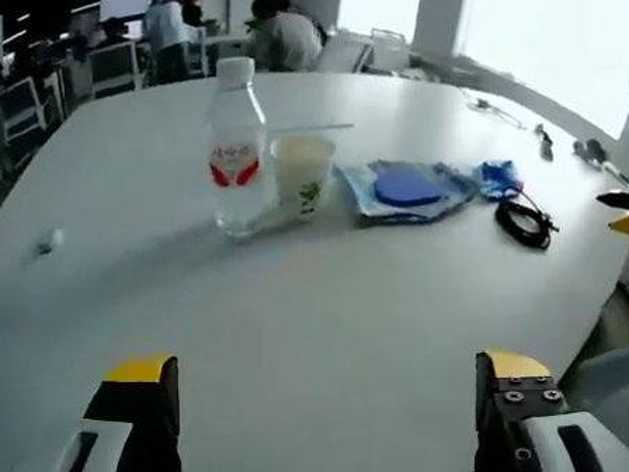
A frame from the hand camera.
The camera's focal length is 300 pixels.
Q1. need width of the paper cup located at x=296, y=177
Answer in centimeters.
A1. 5.3 centimetres

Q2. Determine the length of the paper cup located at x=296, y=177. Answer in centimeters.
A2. 9.4 centimetres

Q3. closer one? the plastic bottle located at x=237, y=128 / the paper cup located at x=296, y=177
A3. The plastic bottle

